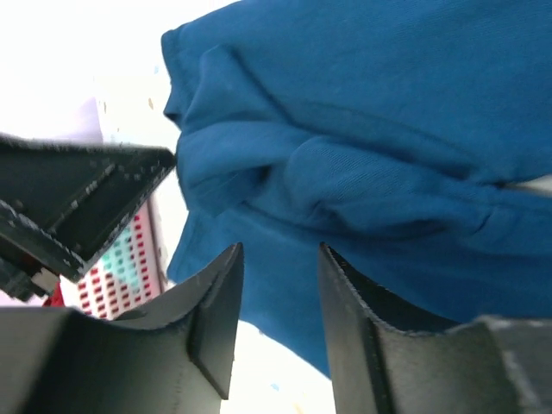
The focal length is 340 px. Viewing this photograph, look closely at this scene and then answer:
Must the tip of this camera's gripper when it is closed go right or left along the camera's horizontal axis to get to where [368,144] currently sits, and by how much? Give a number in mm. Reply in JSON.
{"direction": "right", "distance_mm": 38}

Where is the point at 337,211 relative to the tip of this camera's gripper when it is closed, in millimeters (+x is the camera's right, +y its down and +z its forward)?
(26, -18, 1)

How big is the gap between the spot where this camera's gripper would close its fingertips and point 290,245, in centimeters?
5.1

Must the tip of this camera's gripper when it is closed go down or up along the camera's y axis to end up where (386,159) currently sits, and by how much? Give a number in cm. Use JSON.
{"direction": "up", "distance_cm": 3.8}

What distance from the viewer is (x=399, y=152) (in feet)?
0.443

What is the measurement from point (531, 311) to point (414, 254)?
0.141ft

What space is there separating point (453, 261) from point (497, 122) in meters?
0.051

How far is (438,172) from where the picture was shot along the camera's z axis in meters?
0.122

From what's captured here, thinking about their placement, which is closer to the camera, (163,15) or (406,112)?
(406,112)

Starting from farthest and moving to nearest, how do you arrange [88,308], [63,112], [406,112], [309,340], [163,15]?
[63,112]
[88,308]
[163,15]
[309,340]
[406,112]

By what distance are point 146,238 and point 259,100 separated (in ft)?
0.904

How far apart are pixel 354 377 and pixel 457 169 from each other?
82mm

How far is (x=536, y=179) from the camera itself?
105 mm

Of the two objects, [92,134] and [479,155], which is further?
[92,134]

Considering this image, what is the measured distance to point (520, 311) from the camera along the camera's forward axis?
4.39 inches

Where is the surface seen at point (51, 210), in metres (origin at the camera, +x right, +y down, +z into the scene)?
(-0.103, -0.001, 0.149)

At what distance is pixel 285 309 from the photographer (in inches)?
8.37

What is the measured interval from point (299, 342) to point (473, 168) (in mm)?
142

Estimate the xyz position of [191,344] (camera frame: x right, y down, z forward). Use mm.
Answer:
(-18, 26, 66)

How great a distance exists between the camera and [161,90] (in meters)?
0.311

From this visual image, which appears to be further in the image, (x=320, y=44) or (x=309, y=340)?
(x=309, y=340)

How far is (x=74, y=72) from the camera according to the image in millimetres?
493

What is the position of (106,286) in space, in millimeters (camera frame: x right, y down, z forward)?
(-193, 81, 368)

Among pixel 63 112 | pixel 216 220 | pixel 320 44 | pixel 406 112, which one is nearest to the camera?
pixel 406 112

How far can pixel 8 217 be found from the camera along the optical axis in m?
0.133

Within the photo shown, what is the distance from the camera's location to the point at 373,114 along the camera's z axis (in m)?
0.140

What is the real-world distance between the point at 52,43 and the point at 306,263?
508mm
